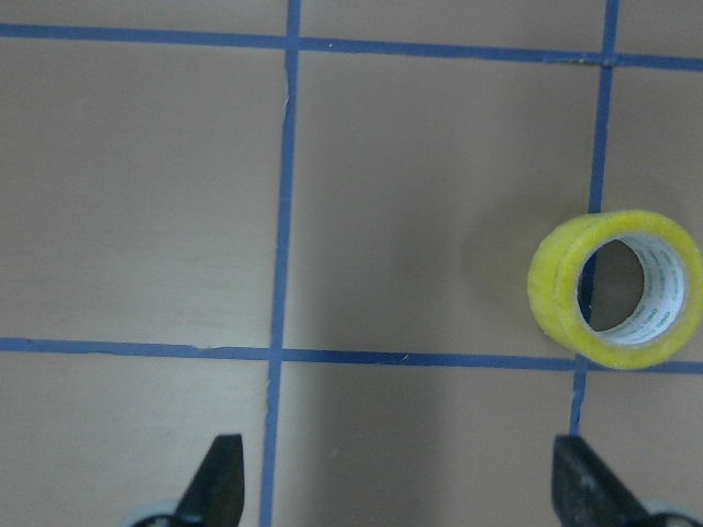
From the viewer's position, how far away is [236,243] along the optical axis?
0.41m

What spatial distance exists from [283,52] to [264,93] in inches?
1.38

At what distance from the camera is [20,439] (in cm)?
42.0

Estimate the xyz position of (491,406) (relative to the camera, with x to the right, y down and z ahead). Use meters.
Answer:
(0.108, 0.120, 0.425)

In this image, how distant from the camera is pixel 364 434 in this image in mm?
425

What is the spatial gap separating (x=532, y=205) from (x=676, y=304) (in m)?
0.13

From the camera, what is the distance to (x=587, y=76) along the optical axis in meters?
0.40

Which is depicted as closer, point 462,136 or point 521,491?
point 462,136

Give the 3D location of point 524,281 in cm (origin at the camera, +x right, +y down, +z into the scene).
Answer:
(13.3, 1.6, 41.8)

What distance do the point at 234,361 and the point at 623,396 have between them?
12.74 inches

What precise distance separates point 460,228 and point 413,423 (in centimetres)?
16.5

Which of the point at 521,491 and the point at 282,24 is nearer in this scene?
the point at 282,24

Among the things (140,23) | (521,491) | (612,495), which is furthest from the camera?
(521,491)

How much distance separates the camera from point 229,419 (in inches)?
16.63

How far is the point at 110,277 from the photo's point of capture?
410 millimetres

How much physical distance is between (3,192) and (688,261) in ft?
1.72

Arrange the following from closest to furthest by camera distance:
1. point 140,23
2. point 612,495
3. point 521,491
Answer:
point 612,495, point 140,23, point 521,491

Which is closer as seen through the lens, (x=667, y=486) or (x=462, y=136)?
(x=462, y=136)

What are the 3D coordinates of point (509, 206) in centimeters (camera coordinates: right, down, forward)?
(11.9, -4.4, 41.1)

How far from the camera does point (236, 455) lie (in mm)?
133

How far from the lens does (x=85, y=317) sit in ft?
1.35

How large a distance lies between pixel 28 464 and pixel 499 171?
45.3cm

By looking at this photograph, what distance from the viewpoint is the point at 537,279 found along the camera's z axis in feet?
1.31
